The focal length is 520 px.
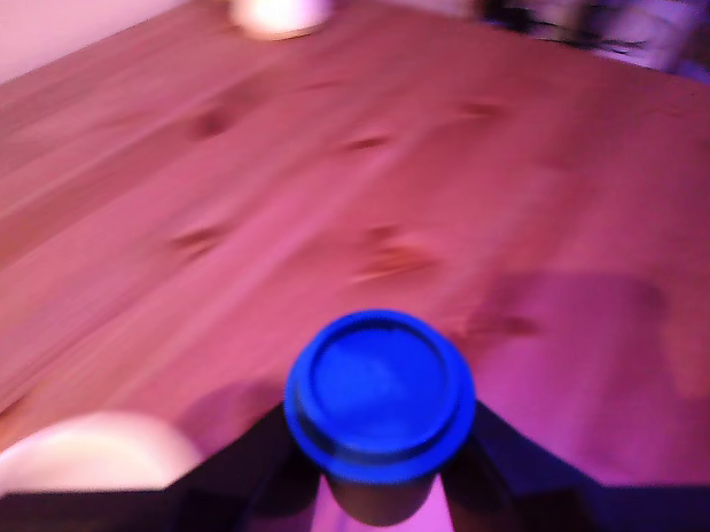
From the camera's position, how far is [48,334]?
29.8cm

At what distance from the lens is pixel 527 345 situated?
0.937 ft

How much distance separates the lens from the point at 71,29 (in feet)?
1.745

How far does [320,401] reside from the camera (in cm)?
9.5

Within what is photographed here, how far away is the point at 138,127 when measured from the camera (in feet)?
1.460

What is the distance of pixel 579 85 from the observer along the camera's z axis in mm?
473

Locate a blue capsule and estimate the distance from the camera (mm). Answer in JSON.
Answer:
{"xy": [380, 394], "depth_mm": 96}

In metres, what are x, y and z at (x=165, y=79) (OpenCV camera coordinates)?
(-0.181, -0.178, 0.500)

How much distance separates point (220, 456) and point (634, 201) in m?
0.361

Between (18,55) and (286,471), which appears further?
(18,55)

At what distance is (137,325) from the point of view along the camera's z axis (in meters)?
0.301

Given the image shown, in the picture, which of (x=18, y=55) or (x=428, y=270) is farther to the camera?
(x=18, y=55)

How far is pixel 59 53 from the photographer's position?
531 millimetres

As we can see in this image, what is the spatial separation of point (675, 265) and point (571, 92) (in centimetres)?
21.0

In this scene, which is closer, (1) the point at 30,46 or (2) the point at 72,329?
(2) the point at 72,329

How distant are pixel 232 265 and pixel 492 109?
0.267 metres

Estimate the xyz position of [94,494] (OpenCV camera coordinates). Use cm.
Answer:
(-2.8, 2.5, 5.6)

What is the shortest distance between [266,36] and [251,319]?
37.2 cm
